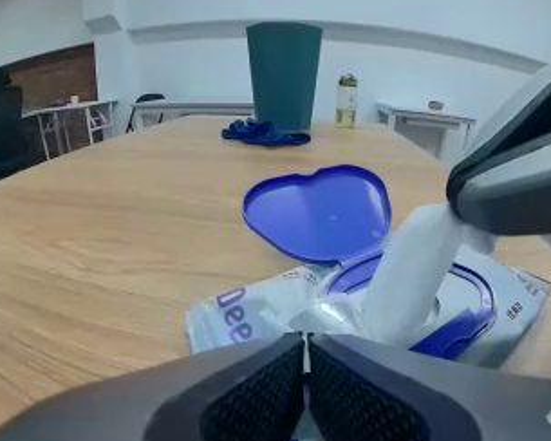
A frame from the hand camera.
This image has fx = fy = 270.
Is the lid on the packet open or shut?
Open
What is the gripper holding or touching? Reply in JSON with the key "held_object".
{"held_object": "white wipe"}
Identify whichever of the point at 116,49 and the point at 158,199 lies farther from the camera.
the point at 116,49
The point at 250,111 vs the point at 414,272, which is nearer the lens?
the point at 414,272
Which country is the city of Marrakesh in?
Marrakesh is in Morocco.
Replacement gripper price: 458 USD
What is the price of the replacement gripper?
458 USD
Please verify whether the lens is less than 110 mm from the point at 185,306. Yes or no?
no
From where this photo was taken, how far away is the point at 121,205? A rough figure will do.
294 mm
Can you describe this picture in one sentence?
A gripper pulls a white wipe from a packet with a blue lid on a wooden table, with a dark green bin, a blue cloth-like item and a bottle further back.
